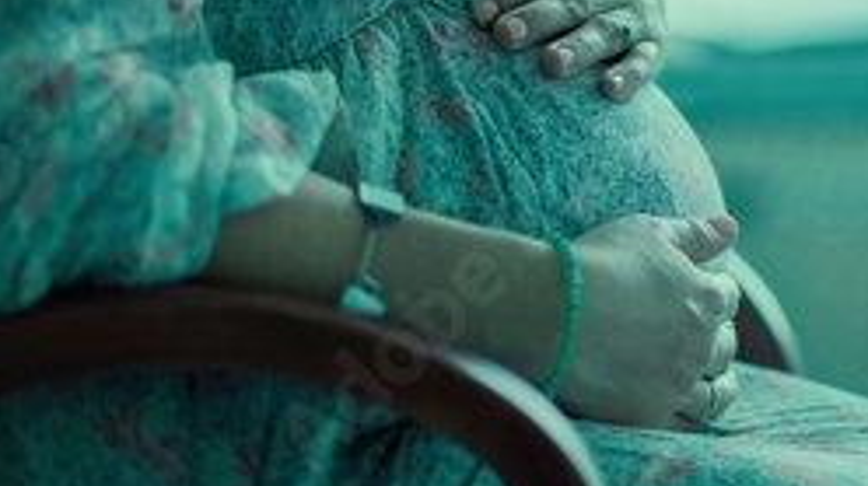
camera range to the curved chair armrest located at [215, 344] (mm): 1226
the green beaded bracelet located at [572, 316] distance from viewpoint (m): 1.302
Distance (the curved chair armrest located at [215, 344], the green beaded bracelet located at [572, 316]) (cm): 16.0
